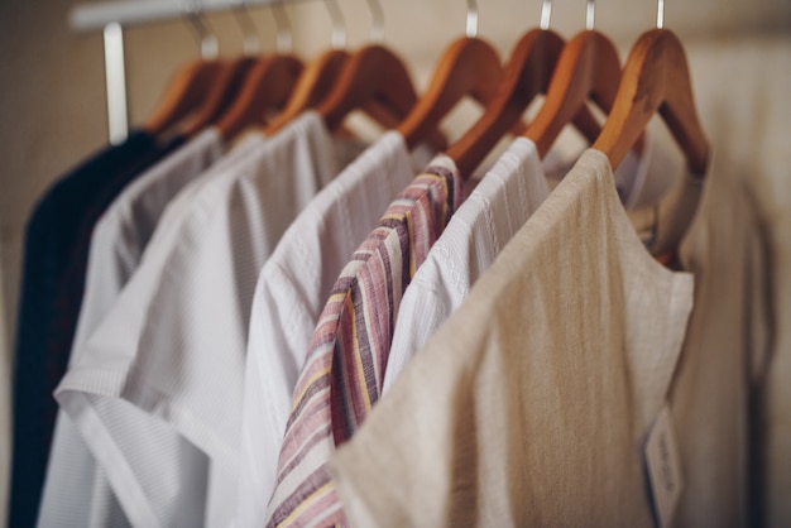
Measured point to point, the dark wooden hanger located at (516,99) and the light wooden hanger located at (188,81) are 503 millimetres apart.
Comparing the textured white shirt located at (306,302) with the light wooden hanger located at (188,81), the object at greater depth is the light wooden hanger.
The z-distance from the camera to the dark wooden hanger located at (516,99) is 897 millimetres.
